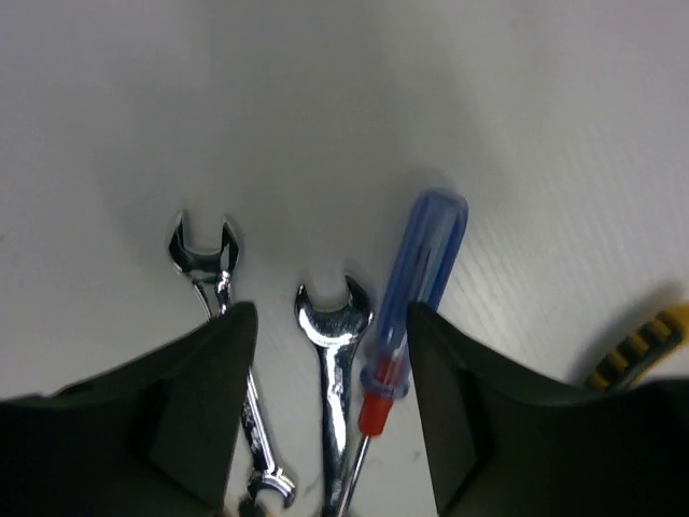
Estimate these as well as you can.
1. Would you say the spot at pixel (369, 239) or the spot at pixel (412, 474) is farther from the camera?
The spot at pixel (412, 474)
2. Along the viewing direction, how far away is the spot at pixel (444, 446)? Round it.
9 centimetres
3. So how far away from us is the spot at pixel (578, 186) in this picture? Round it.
16 centimetres
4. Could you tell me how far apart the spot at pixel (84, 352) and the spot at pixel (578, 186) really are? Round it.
22 centimetres
